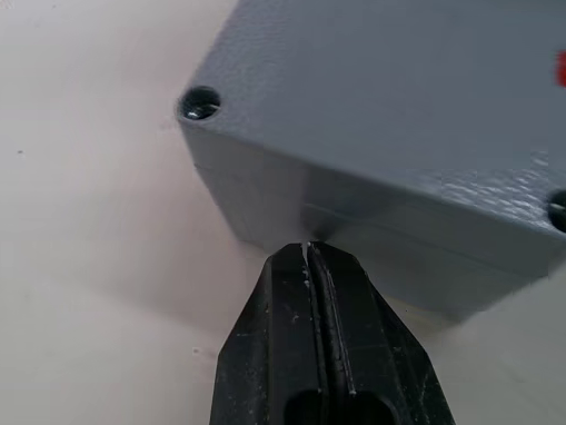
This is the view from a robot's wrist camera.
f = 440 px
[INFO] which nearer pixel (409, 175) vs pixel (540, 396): Pixel (409, 175).
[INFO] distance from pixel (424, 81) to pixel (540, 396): 0.077 m.
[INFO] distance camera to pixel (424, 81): 0.077 m.
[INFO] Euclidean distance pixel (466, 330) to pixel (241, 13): 0.088 m.
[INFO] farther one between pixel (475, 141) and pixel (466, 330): Pixel (466, 330).
